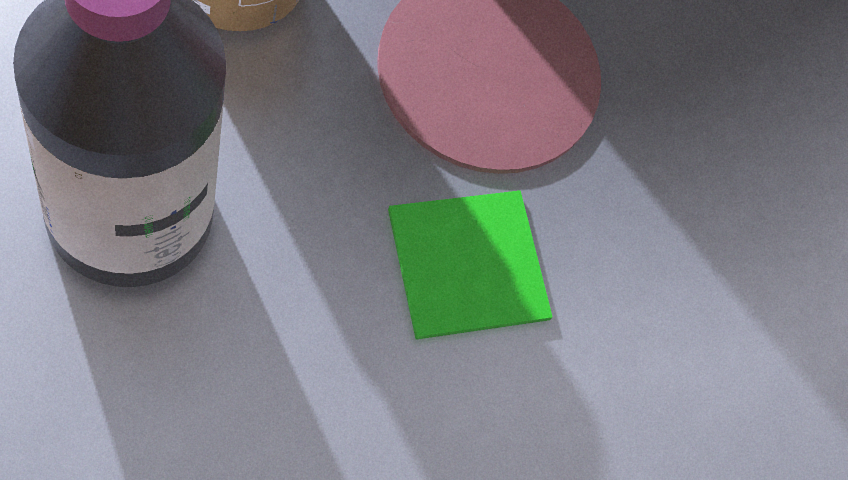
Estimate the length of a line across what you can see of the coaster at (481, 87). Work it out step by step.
Real size: about 9.8 cm
Edge pixels: (381, 87), (600, 87)
Apparent size = 600 - 381 = 219 px
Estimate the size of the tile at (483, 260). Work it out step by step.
Real size: about 5.7 cm
Edge pixels: (401, 272), (536, 253)
Apparent size = sqrt((536 - 401)^2 + (272 - 253)^2) = 136 px
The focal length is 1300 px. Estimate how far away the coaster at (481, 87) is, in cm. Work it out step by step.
Depth = focal length * real size / apparent size = 1300 * 9.8 / 219 = 58.2 cm
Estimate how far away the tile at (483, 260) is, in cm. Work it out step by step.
Depth = focal length * real size / apparent size = 1300 * 5.7 / 136 = 54.5 cm
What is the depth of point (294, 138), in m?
0.539
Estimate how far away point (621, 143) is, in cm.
56.8
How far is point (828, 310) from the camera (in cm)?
55.5
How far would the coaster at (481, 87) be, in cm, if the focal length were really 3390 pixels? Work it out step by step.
Depth = focal length * real size / apparent size = 3390 * 9.8 / 219 = 151.7 cm
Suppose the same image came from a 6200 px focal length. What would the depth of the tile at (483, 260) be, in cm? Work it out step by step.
Depth = focal length * real size / apparent size = 6200 * 5.7 / 136 = 259.9 cm
